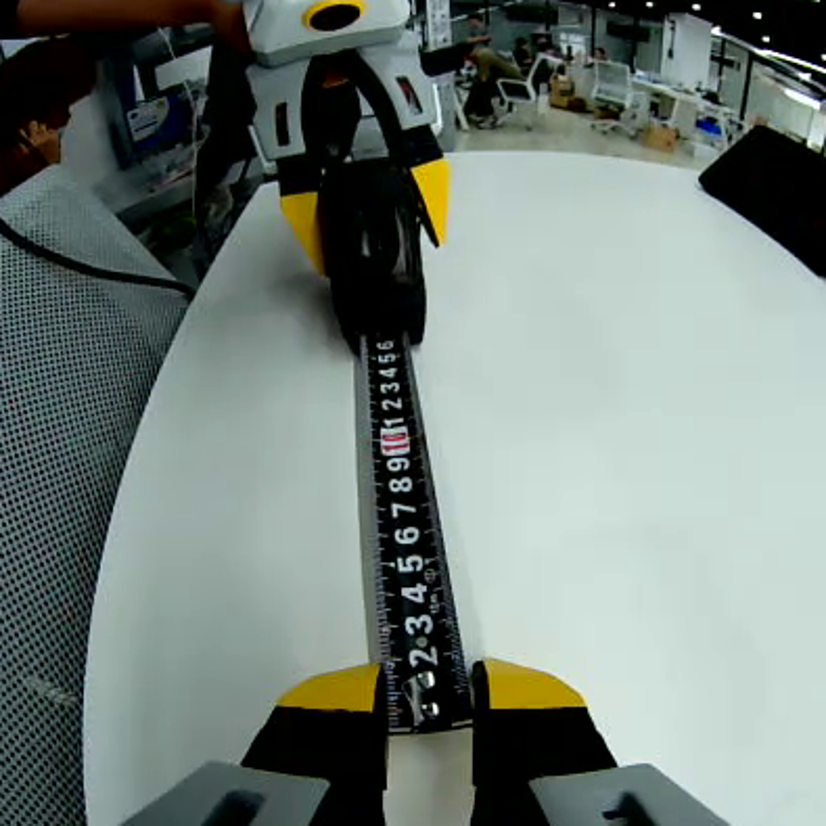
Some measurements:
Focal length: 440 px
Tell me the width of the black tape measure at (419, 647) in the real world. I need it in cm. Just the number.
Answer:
2.3
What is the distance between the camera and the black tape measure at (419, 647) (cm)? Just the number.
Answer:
11.9
